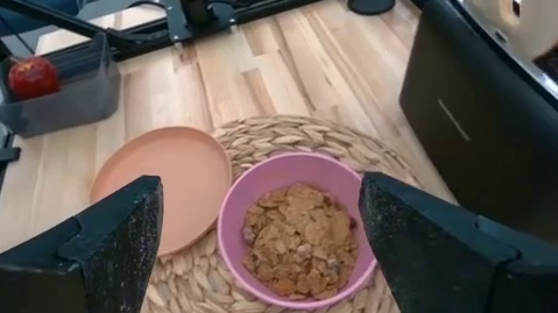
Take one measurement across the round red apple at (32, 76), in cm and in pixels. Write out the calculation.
Physical span ≈ 7.7 cm
Endpoints: (8, 83), (56, 71)
Span in the image = √((56 − 8)² + (83 − 71)²) = 49 px
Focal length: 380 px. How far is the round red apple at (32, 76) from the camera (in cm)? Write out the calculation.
Distance = focal length × physical span ÷ span in the image = 380 × 7.7 ÷ 49 = 59.7 cm
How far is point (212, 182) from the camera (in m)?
0.474
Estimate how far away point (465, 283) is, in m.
0.067
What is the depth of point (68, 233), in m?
0.067
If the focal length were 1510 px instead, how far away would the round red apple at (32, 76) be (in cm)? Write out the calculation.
Distance = focal length × physical span ÷ span in the image = 1510 × 7.7 ÷ 49 = 237.3 cm
